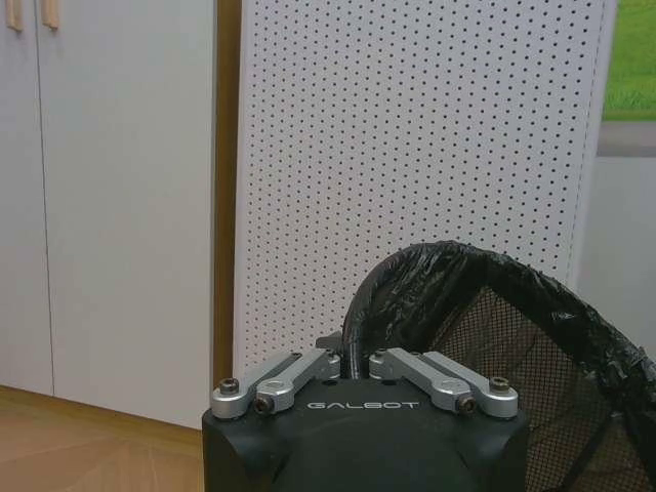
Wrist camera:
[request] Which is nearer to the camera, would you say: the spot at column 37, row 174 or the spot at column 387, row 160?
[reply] the spot at column 387, row 160
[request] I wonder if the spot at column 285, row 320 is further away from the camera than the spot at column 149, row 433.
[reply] no
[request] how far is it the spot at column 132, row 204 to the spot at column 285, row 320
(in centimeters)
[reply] ~37.7 cm
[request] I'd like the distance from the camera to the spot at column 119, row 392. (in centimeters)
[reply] ~84.8 cm
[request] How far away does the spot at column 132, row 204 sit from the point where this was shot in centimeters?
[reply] ~77.6 cm
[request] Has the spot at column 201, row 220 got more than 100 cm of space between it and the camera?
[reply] no
